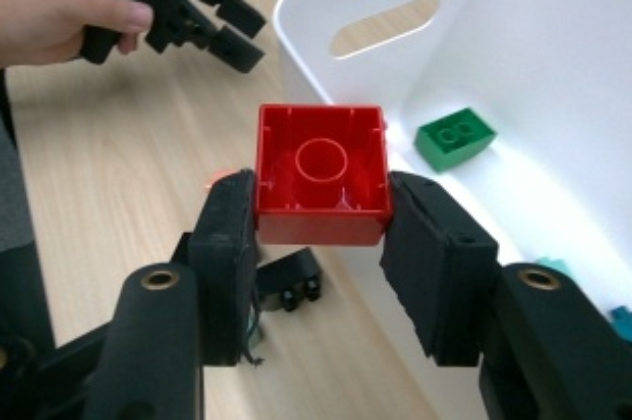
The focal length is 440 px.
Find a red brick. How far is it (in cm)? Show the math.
Location: (321, 176)
Edges: (324, 105), (324, 243)
Span in the image = 243 - 105 = 138 px
Actual span ≈ 3.6 cm
Depth = focal length · actual span / span in the image = 440 · 3.6 / 138 = 11.5 cm
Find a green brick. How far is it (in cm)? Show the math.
Location: (457, 137)
Edges: (423, 154), (485, 123)
Span in the image = √((485 - 423)² + (154 - 123)²) = 69 px
Actual span ≈ 5.1 cm
Depth = focal length · actual span / span in the image = 440 · 5.1 / 69 = 32.5 cm
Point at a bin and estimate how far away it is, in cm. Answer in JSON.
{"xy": [567, 76], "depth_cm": 27.7}
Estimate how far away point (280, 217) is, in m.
0.098
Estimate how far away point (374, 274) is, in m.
0.228
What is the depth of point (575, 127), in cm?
28.6
